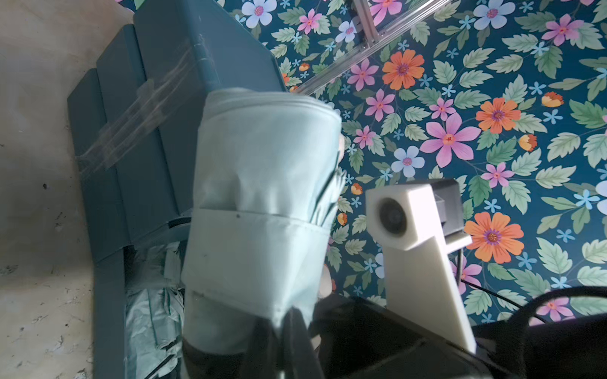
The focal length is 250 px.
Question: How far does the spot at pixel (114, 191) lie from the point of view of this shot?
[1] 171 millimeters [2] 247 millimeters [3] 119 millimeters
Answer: [2]

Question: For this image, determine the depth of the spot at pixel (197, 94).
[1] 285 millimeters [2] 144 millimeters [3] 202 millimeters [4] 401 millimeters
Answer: [3]

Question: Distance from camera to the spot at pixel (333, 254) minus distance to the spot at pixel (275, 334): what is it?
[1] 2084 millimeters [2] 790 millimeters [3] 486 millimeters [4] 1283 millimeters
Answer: [2]

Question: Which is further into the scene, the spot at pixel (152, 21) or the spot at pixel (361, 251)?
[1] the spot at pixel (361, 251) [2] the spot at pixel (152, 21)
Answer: [1]

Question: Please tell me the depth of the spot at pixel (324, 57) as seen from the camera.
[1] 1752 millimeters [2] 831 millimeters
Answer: [2]

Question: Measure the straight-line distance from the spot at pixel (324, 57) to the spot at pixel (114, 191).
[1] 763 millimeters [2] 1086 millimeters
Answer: [1]

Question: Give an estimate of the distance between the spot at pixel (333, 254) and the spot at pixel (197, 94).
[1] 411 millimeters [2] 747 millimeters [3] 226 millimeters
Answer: [2]

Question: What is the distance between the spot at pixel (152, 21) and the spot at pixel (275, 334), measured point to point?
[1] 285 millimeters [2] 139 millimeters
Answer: [1]

